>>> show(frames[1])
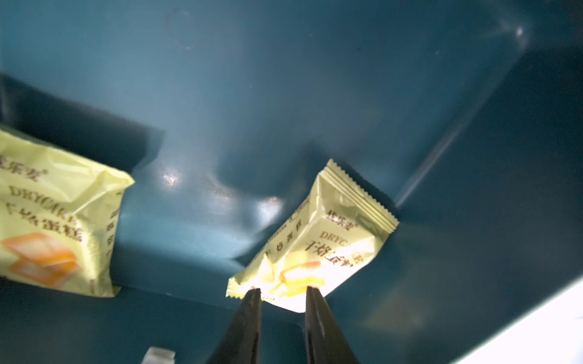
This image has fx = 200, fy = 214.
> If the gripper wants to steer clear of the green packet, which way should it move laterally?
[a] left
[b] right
b
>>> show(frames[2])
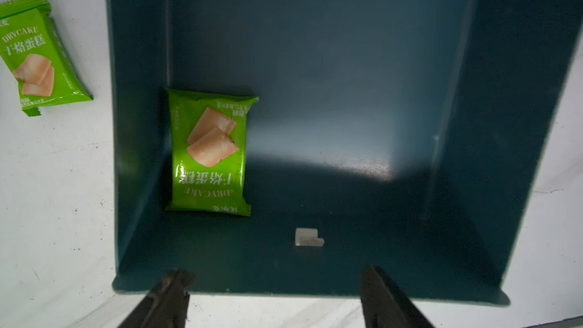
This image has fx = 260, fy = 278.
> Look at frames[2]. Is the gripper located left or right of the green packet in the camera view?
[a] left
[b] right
b
